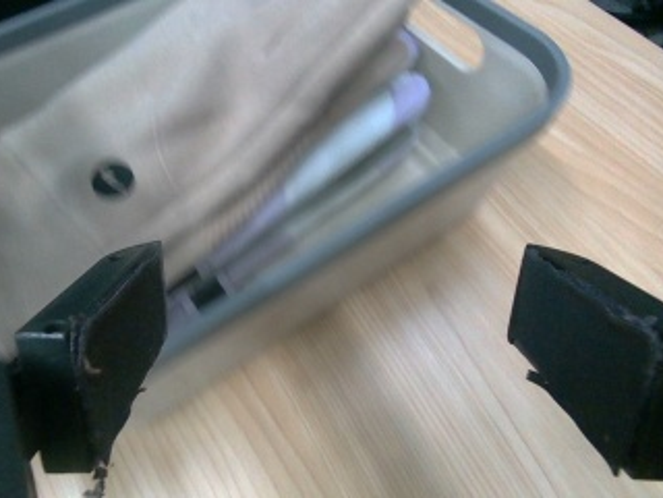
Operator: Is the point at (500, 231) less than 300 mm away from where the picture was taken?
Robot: yes
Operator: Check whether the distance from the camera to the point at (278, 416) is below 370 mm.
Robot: yes
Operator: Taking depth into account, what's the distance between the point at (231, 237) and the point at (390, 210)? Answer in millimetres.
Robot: 70
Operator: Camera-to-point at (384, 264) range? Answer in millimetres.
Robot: 232
